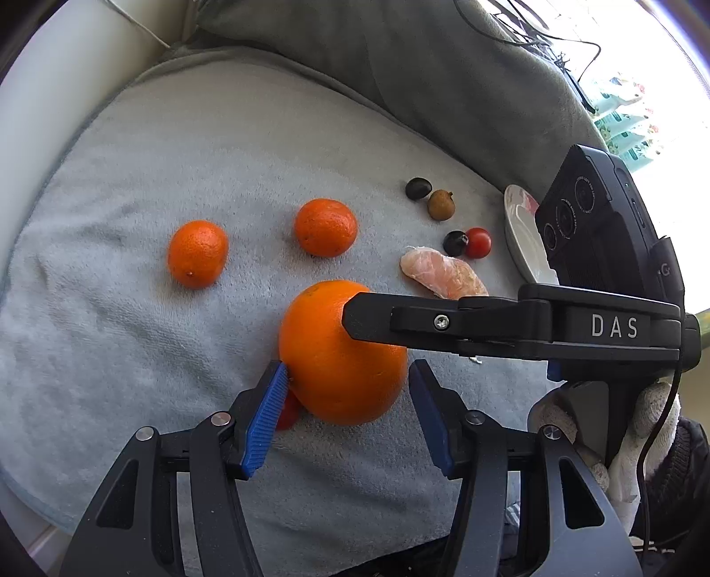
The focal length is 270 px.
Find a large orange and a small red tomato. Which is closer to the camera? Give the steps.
Large orange: at (349, 381), depth ≈ 11.0 cm
Small red tomato: at (479, 239), depth ≈ 23.7 cm
Compare the depths: 11.0 < 23.7
Answer: large orange
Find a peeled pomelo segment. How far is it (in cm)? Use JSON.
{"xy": [449, 277], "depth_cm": 20.6}
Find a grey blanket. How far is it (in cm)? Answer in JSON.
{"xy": [230, 139], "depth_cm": 17.5}
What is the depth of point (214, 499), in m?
0.043
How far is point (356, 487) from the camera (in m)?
0.141
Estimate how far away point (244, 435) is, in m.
0.068
